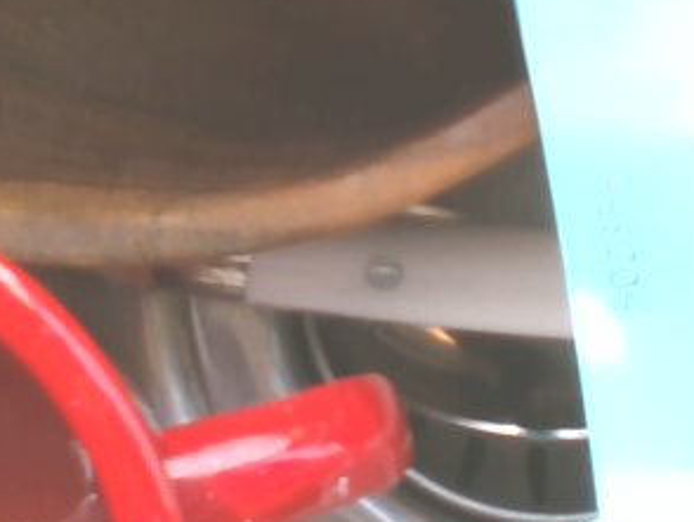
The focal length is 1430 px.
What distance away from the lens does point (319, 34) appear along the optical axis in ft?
0.70

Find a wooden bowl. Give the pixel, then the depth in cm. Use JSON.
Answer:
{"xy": [8, 60], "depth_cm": 21.4}

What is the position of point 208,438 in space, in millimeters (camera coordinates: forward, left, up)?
(156, 15, -19)

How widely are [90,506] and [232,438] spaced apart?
0.220 ft

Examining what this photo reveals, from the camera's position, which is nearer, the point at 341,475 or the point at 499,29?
the point at 341,475

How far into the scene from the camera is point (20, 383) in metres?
0.22

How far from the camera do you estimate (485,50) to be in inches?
8.30

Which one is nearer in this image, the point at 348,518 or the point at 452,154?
the point at 452,154

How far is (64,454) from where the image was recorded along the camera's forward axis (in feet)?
0.71

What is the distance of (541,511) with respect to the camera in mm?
216

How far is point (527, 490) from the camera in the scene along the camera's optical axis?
8.51 inches

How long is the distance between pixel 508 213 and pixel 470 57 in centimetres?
2.4

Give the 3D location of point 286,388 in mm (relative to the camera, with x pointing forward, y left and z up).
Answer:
(217, 9, -19)

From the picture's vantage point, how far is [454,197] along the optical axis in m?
0.22

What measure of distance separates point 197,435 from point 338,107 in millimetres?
71

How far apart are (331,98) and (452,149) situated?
0.196ft

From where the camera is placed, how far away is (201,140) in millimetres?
212

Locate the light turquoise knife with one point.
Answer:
(690, 199)
